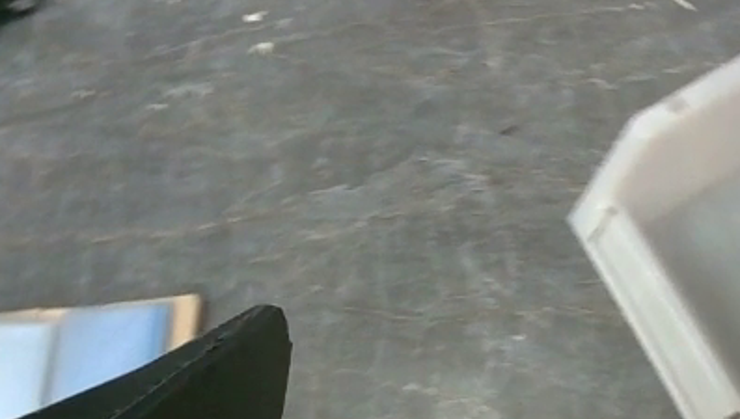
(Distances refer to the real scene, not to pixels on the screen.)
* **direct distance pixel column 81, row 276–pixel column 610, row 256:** 12.0 in
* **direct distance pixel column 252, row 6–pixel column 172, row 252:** 6.1 in
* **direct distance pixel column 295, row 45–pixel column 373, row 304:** 6.6 in
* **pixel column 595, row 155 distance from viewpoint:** 14.5 in
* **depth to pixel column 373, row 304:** 15.5 in
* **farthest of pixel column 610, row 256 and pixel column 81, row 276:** pixel column 81, row 276
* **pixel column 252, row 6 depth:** 19.8 in
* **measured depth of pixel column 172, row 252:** 18.1 in
